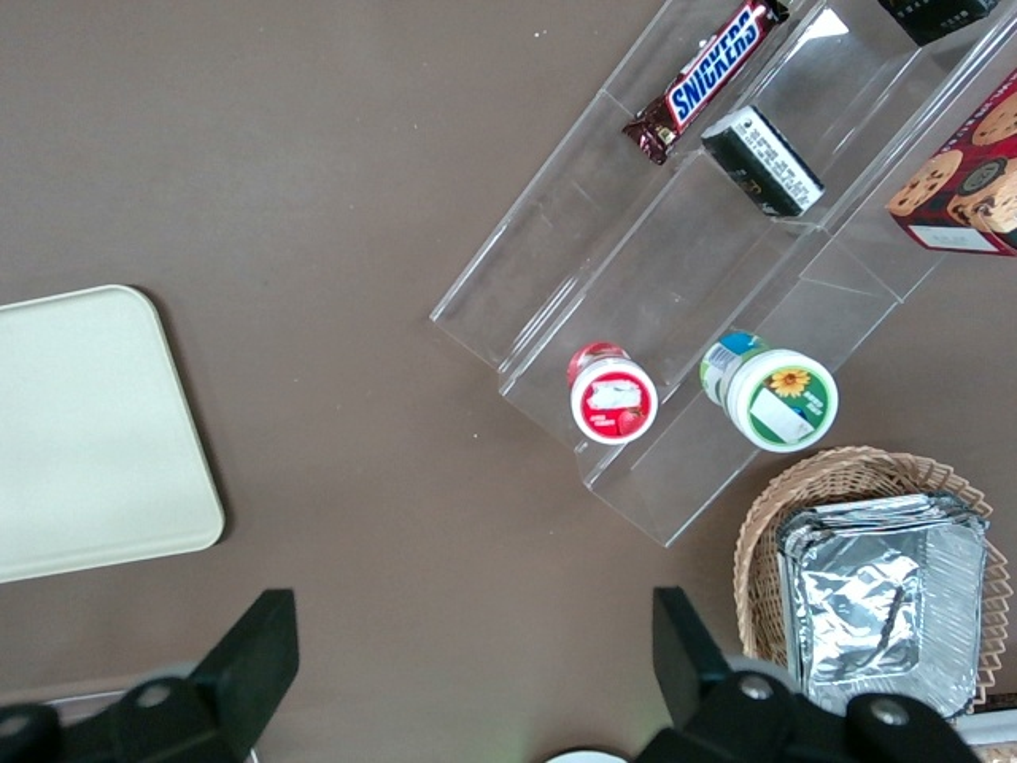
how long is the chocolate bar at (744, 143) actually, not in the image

About 3.1 inches

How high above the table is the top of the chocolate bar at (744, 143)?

About 5.7 inches

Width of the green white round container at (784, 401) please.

About 2.0 inches

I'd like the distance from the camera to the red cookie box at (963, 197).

About 12.5 inches

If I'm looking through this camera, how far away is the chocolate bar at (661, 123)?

About 18.4 inches

